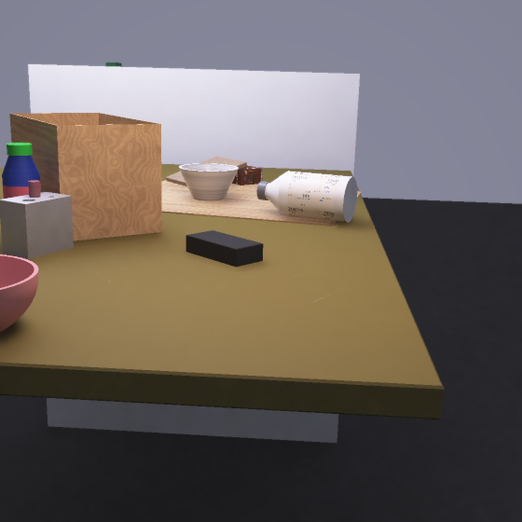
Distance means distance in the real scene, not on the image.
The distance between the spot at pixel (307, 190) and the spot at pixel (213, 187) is 8.1 inches.
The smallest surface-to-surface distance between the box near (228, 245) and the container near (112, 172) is 4.0 inches.
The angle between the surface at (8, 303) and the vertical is 12 degrees.
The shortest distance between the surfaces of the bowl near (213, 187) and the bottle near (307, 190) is 3.4 inches.
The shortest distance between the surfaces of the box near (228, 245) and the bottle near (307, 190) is 8.0 inches.
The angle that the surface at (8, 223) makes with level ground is 90 degrees.
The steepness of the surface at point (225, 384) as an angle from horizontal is 90 degrees.
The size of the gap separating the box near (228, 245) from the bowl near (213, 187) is 11.7 inches.
